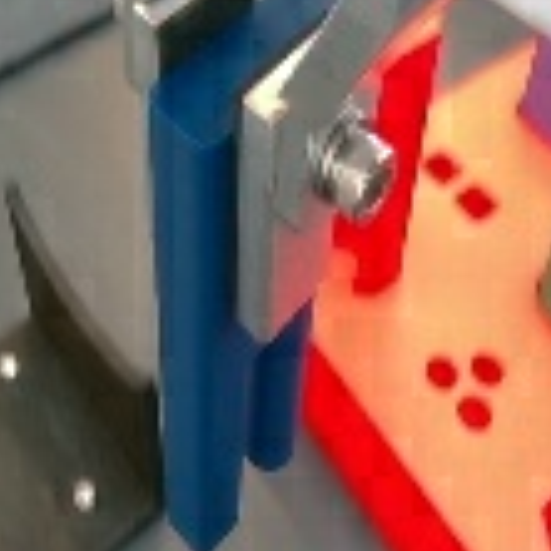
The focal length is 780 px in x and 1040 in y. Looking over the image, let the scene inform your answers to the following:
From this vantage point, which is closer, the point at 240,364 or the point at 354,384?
the point at 240,364

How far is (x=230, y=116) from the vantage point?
13.0cm

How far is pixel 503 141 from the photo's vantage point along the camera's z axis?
0.43m

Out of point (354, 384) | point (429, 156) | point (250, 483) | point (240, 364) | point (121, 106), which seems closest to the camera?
point (240, 364)

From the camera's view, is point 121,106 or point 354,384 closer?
point 354,384

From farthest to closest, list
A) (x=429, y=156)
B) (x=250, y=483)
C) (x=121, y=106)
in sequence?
(x=121, y=106) > (x=429, y=156) > (x=250, y=483)

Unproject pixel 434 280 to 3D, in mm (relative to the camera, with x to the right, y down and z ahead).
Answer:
(75, 3, 378)

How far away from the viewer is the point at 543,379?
1.144 ft

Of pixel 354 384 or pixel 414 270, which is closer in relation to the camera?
pixel 354 384

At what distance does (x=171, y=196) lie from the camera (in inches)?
5.35

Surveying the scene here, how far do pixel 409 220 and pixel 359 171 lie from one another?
289 mm

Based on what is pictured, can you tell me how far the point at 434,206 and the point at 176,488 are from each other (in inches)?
9.90

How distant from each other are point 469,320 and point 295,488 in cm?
10.0

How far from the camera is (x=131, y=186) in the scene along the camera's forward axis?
0.48m

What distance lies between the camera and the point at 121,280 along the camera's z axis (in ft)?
1.44

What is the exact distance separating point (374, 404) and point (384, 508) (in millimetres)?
38

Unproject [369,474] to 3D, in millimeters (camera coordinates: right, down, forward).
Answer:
(42, 67, 348)

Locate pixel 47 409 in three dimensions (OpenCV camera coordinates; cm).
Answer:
(-11.5, 5.1, 38.0)

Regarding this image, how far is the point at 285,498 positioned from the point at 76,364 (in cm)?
11.4

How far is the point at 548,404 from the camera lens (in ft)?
1.12

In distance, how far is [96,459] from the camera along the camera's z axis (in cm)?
36.6

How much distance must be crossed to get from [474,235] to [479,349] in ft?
0.18

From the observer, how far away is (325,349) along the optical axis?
35.3 centimetres
